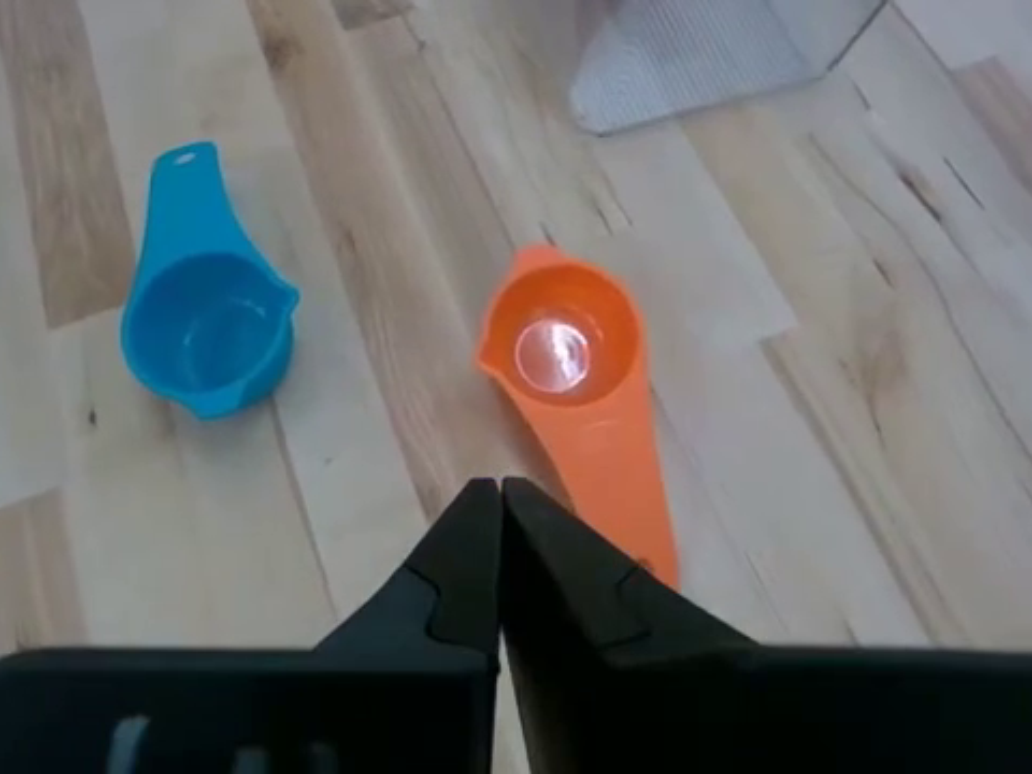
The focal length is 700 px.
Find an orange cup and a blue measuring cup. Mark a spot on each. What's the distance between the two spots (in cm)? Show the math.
Orange cup: pixel (564, 357), depth ≈ 28.5 cm
Blue measuring cup: pixel (211, 299), depth ≈ 29.6 cm
Difference in the image plane ≈ 15.0 cm
Depth difference = 29.6 − 28.5 = 1.1 cm
Straight-line distance = √(difference in the image plane² + depth difference²) = √(15.0² + 1.1²) = 15.0 cm
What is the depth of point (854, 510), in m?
0.265
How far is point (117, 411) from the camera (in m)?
0.299
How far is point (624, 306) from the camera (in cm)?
26.8
